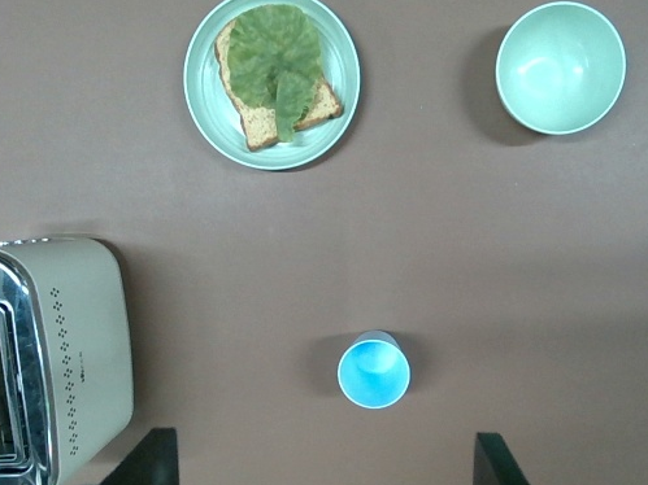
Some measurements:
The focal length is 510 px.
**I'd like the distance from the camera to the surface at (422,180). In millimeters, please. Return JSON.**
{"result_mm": 591}

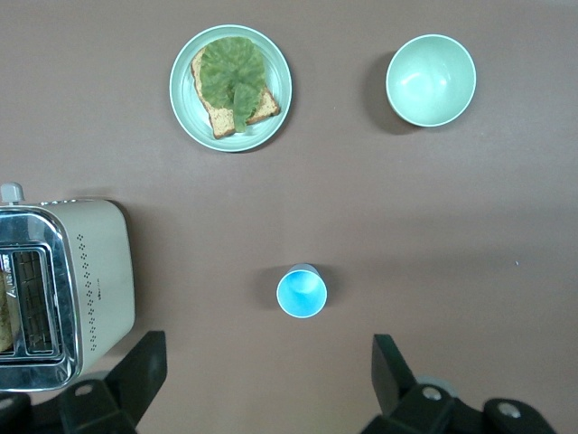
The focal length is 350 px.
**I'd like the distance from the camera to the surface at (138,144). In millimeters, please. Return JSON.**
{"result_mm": 600}

